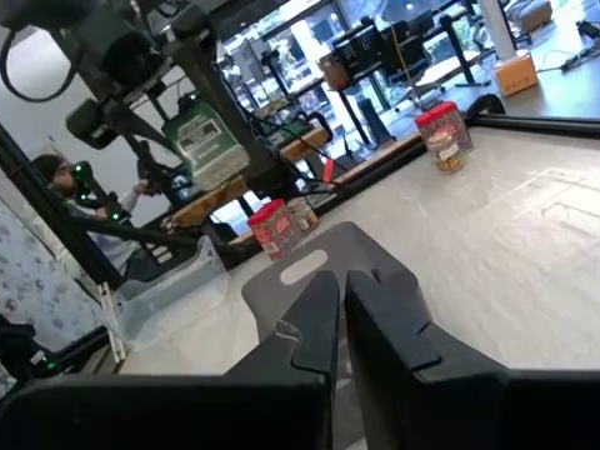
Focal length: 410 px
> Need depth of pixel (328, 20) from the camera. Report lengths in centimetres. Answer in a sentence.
From the lens, pixel (328, 20) is about 311 centimetres away.
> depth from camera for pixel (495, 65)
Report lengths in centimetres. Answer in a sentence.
Pixel (495, 65) has a depth from the camera of 352 centimetres.
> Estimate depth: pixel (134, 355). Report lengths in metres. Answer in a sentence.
Along the camera's viewing axis, pixel (134, 355) is 0.66 metres out.
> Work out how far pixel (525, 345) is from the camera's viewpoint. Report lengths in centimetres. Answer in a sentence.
Pixel (525, 345) has a depth from the camera of 28 centimetres.
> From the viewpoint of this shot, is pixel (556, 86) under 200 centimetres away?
no
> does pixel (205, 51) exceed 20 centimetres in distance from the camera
yes
